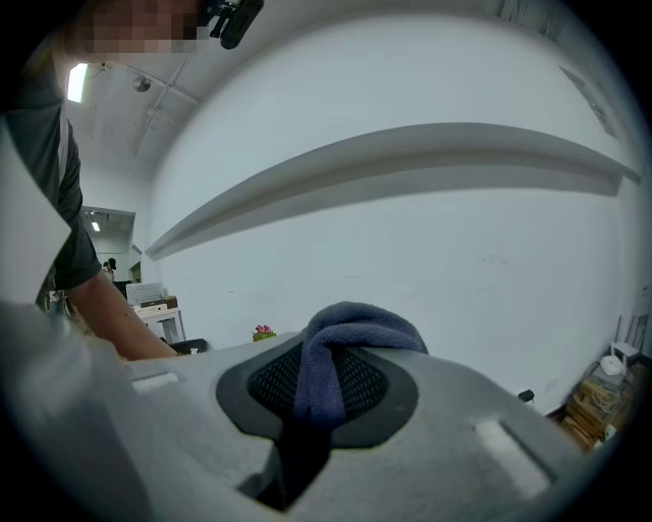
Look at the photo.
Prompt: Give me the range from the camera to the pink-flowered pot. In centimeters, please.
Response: 55cm.

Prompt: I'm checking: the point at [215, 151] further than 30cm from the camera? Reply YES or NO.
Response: YES.

